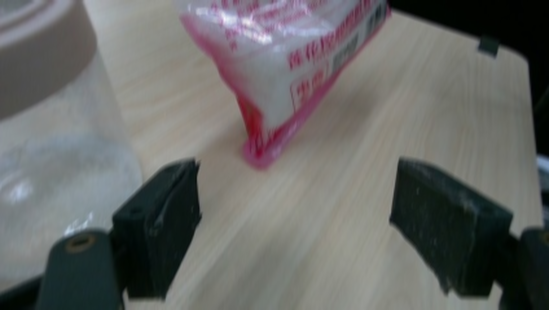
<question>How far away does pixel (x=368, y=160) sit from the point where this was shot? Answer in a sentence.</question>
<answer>The scene depth at pixel (x=368, y=160) is 18.1 cm.</answer>
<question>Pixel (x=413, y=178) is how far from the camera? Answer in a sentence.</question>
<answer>Measured from the camera, pixel (x=413, y=178) is 8.5 cm away.</answer>
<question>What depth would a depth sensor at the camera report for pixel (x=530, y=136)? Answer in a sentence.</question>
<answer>The scene depth at pixel (x=530, y=136) is 22.6 cm.</answer>
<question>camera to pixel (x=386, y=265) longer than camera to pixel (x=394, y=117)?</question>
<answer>no</answer>
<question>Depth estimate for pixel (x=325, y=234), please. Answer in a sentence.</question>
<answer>From where the picture was taken, pixel (x=325, y=234) is about 14.1 cm away.</answer>
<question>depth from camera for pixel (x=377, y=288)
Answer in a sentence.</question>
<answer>The estimated depth of pixel (x=377, y=288) from the camera is 12.6 cm.</answer>
